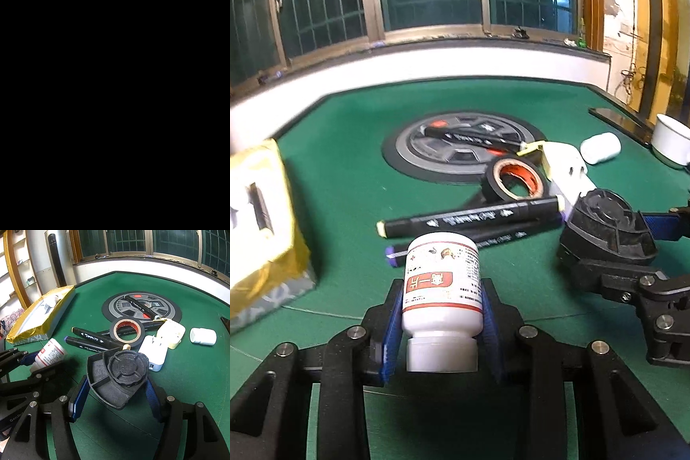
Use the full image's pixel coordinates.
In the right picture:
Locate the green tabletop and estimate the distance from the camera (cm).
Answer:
[342,183], 25.3 cm

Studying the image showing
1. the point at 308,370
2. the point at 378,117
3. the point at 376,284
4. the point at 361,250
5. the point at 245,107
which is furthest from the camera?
the point at 245,107

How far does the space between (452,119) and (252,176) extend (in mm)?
319

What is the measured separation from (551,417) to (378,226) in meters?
0.18

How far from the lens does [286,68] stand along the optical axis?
3.175 feet

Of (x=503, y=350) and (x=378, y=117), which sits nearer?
(x=503, y=350)

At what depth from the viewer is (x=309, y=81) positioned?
3.289ft

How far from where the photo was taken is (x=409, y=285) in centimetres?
10.3

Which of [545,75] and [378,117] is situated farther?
[545,75]

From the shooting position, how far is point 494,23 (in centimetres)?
97.6

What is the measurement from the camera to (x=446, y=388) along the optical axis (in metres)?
0.12

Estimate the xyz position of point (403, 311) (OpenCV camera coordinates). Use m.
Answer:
(-0.023, 0.034, 0.097)

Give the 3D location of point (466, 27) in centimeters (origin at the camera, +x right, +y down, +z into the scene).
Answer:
(6.2, -108.3, 99.3)

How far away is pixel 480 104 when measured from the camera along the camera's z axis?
419 millimetres

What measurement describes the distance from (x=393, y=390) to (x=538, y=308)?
102 mm

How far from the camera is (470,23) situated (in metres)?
0.99

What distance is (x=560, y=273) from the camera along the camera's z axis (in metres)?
0.17

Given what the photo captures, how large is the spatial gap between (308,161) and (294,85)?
1.25 m
